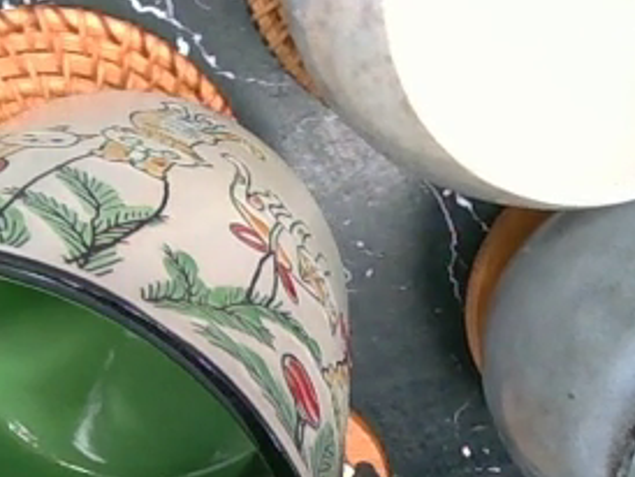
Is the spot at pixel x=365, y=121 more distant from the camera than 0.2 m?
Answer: No
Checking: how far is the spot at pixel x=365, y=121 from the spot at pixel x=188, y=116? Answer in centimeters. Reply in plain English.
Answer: Measured point to point, the spot at pixel x=365, y=121 and the spot at pixel x=188, y=116 are 3.4 cm apart.
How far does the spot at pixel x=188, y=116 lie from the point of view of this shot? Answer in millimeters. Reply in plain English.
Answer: The spot at pixel x=188, y=116 appears at a camera distance of 180 mm.
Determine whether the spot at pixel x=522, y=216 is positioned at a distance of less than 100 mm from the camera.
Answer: No
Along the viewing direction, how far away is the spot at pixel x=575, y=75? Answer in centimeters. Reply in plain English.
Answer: The camera sees the spot at pixel x=575, y=75 at a depth of 19.5 cm.
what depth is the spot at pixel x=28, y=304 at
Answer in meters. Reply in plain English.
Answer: The range from the camera to the spot at pixel x=28, y=304 is 0.182 m.
